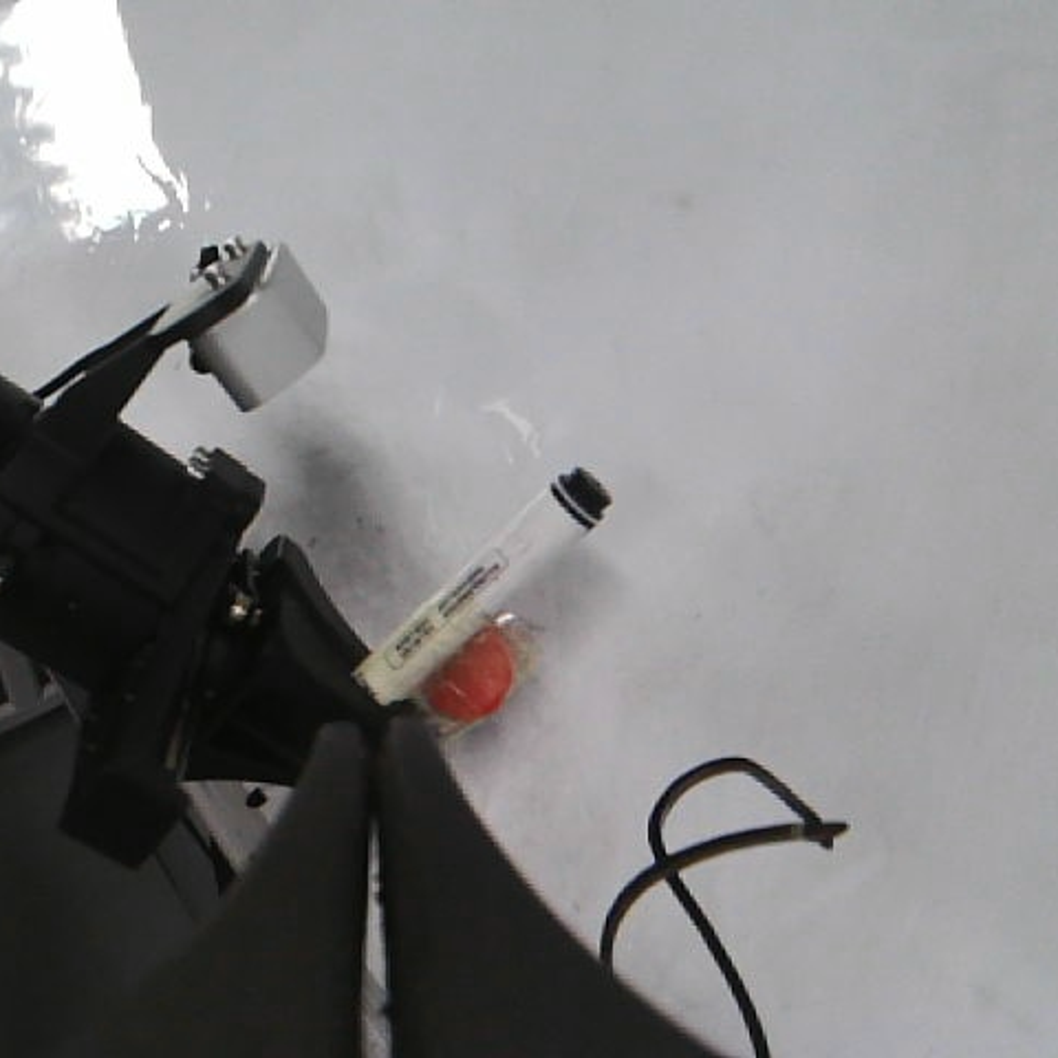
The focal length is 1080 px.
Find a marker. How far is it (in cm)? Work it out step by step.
Location: (560, 516)
Edge pixels: (371, 694), (596, 482)
Span in pixels = √((596 - 371)² + (694 - 482)²) = 309 px
Physical span ≈ 8.1 cm
Distance = focal length · physical span / span in pixels = 1080 · 8.1 / 309 = 28.3 cm
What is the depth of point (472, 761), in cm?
32.6
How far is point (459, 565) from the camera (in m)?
0.342
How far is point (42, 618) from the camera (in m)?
0.252
